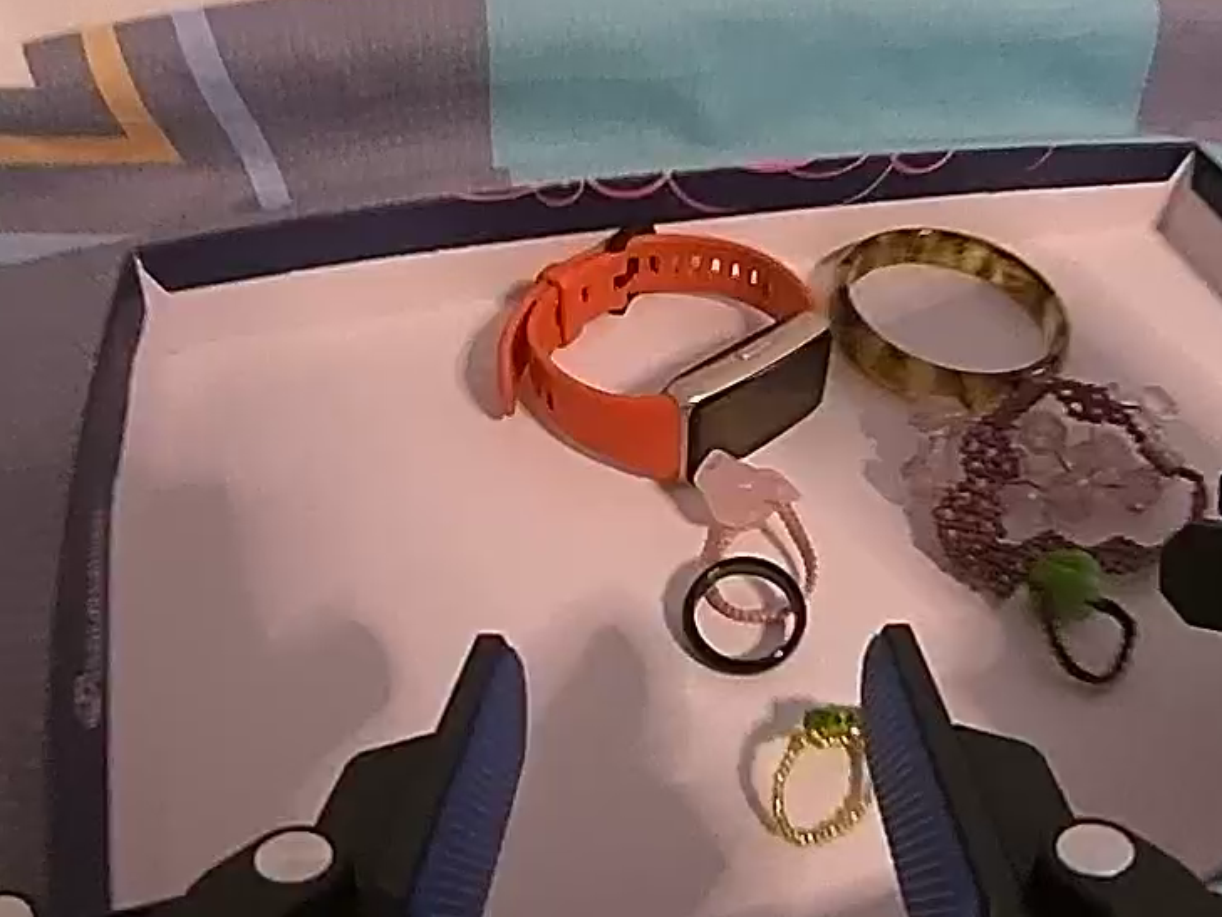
width across the orange watch = 7 centimeters
the orange watch camera range = 20 centimeters
